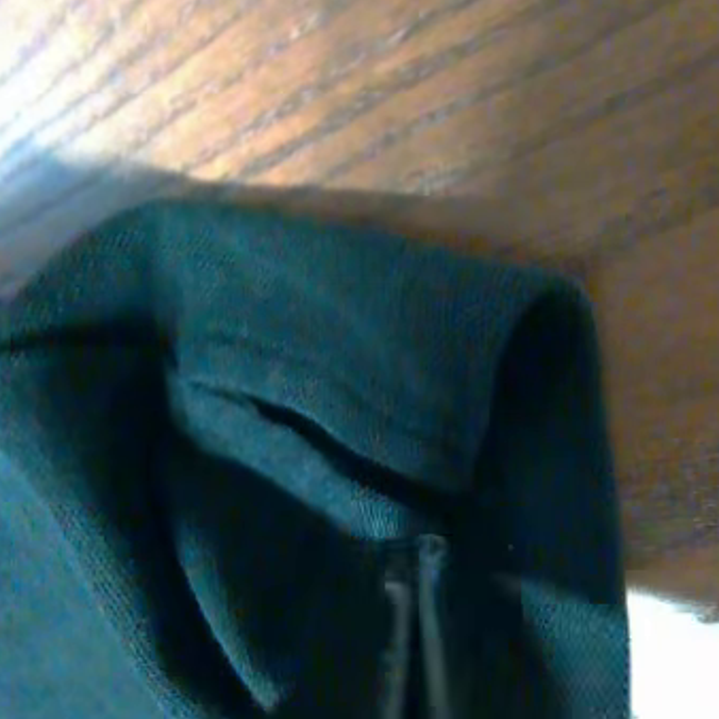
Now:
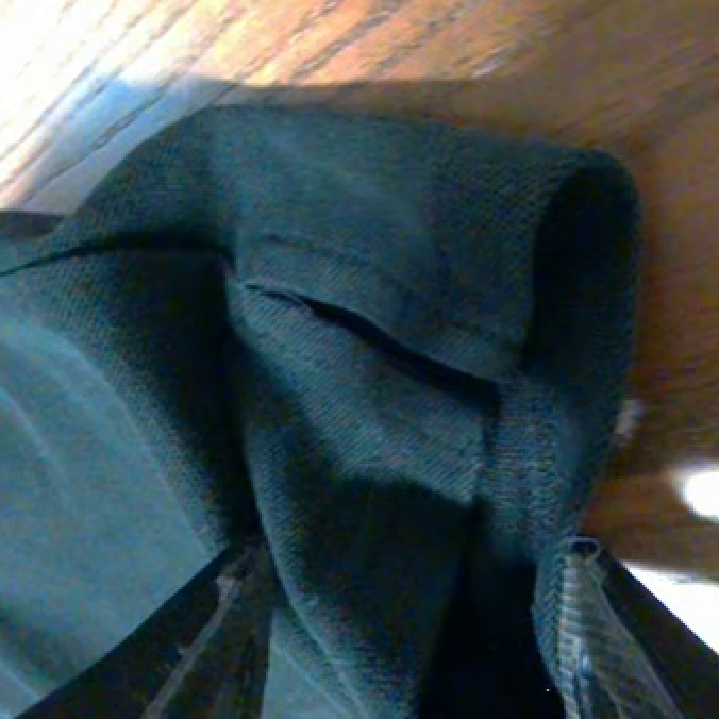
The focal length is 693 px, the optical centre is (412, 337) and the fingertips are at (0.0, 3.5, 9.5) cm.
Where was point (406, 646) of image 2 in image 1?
out of view
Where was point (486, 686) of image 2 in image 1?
out of view
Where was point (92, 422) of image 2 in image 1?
[3, 515]
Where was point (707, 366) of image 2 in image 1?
[646, 475]
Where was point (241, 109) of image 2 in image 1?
[189, 204]
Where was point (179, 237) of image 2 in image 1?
[116, 331]
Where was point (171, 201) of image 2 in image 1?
[110, 294]
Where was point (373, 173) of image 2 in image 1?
[326, 276]
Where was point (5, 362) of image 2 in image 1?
out of view
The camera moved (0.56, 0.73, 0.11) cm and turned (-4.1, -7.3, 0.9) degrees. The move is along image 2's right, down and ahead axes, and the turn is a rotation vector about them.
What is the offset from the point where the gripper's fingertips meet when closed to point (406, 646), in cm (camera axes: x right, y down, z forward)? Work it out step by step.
In image 1: out of view, so can't triangulate
Estimated depth ~ 9.8 cm
Right of the camera = (x - centre x) * depth / focal length = (406 - 412) * 9.8 / 693 = -0.1 cm
Down from the camera = (y - centre y) * depth / focal length = (646 - 337) * 9.8 / 693 = 4.4 cm
From the fingertips = (right, down, depth) - fingertips = (-0.1, 4.4, 9.8) - (0.0, 3.5, 9.5) = (-0.1, 0.9, 0.3) cm
Between the fingers? yes
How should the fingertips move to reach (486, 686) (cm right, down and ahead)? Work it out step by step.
In image 1: out of view, so can't triangulate
Estimated depth ~ 10.0 cm
Right of the camera = (x - centre x) * depth / focal length = (486 - 412) * 10.0 / 693 = 1.1 cm
Down from the camera = (y - centre y) * depth / focal length = (686 - 337) * 10.0 / 693 = 5.0 cm
From the fingertips = (right, down, depth) - fingertips = (1.1, 5.0, 10.0) - (0.0, 3.5, 9.5) = (1.1, 1.5, 0.5) cm
Between the fingers? maybe
